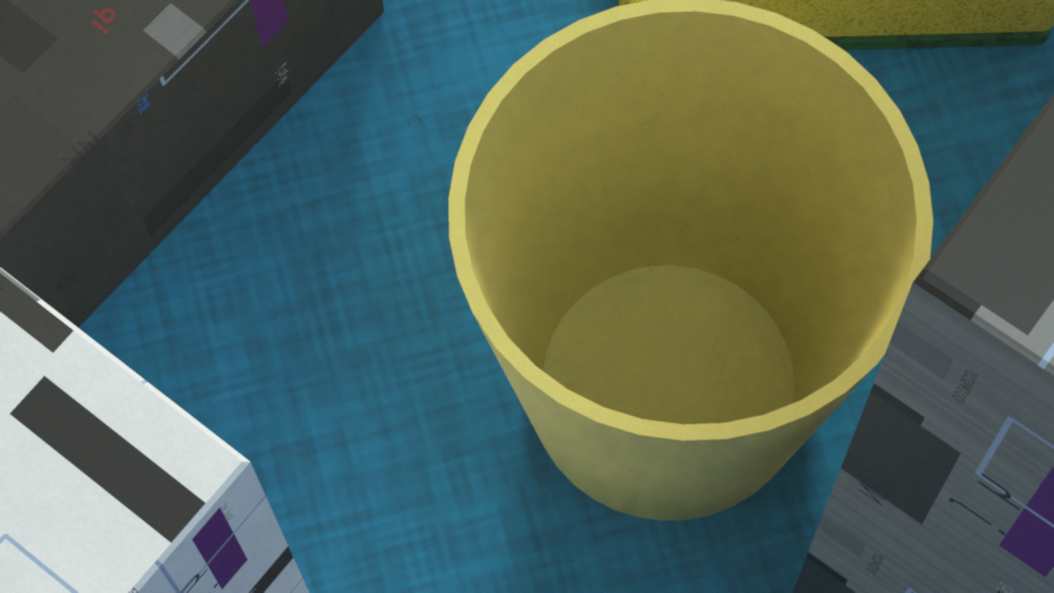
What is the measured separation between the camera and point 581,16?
532mm

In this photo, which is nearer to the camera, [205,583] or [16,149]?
[205,583]

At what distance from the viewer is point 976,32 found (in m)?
0.520

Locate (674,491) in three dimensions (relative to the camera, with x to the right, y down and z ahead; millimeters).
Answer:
(30, 40, 445)

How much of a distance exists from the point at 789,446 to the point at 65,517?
159 mm

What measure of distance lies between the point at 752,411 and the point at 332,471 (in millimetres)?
95

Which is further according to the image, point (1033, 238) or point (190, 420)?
point (190, 420)

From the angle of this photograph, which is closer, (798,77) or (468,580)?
(798,77)

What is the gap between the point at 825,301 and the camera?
465 mm

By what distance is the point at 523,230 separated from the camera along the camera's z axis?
453mm

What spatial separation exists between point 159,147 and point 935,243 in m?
0.179

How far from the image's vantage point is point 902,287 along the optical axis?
1.316 feet

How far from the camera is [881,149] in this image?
1.369 ft

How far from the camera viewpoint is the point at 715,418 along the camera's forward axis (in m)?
0.490

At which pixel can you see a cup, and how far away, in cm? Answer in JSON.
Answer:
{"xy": [686, 245], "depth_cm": 49.5}

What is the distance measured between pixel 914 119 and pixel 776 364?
7.3 cm

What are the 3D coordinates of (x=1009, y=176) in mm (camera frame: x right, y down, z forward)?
(62, -15, 281)

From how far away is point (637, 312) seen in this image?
49.9 cm
